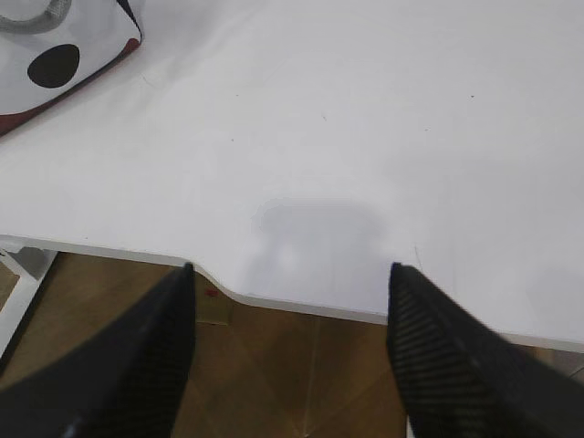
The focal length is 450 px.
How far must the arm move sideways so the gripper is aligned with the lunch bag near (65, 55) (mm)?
Left 212 millimetres.
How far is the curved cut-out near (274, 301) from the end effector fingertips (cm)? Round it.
Approx. 22 centimetres.
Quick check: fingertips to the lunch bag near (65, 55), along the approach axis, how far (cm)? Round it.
Approx. 37 centimetres.
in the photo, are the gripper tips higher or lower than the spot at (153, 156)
Lower.
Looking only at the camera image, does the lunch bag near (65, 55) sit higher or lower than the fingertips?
Higher.
